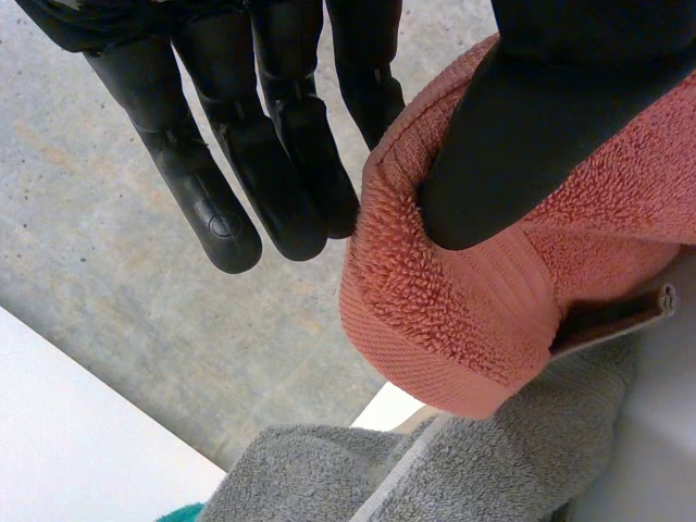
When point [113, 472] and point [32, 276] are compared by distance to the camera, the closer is point [113, 472].
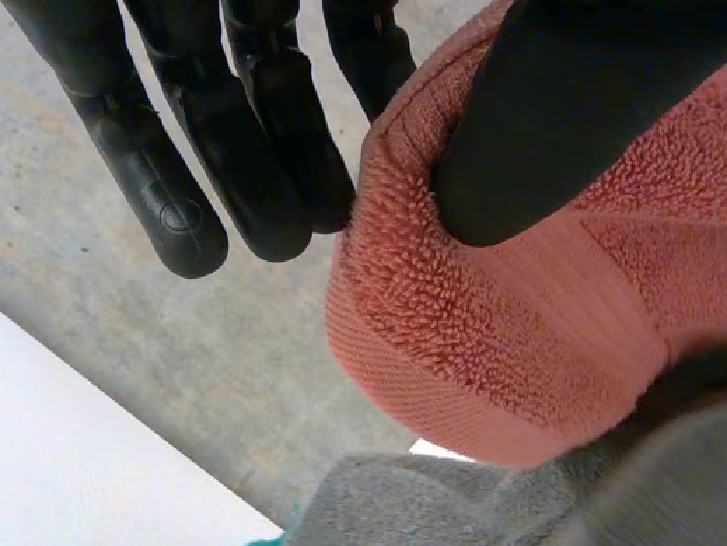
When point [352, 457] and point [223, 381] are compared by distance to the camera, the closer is point [352, 457].
